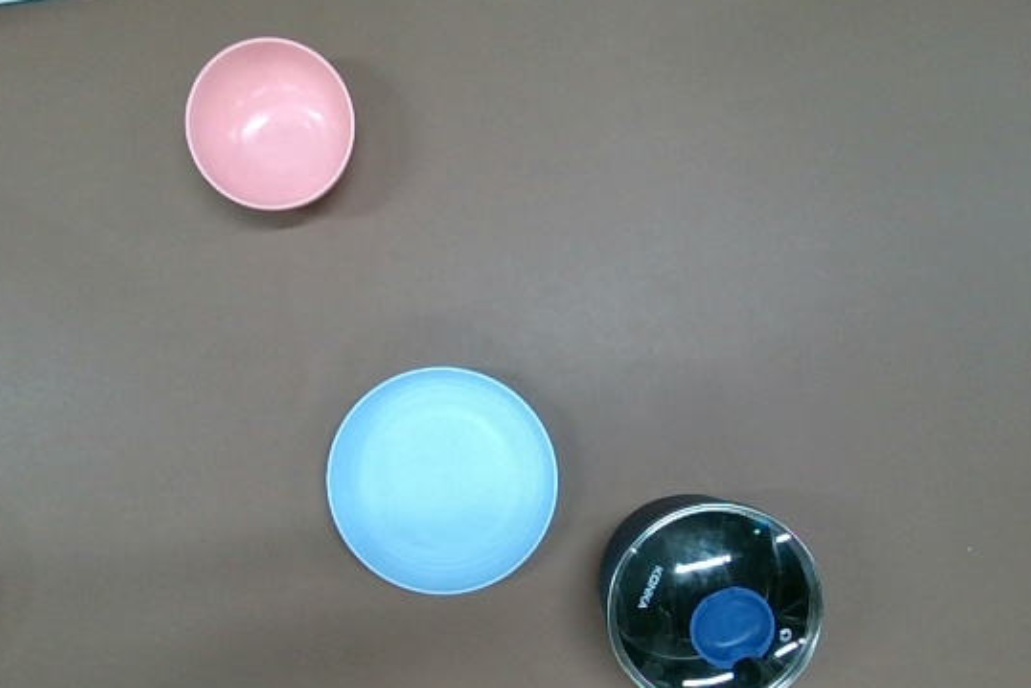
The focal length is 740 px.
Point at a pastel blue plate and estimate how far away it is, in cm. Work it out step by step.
Pixel: (445, 480)
Edges: (326, 481), (558, 481)
Span in pixels = 558 - 326 = 232 px
Actual span ≈ 20.1 cm
Depth = focal length × actual span / span in pixels = 740 × 20.1 / 232 = 64.1 cm
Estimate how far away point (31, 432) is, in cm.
66.3
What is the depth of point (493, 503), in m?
0.661
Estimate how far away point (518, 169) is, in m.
0.642
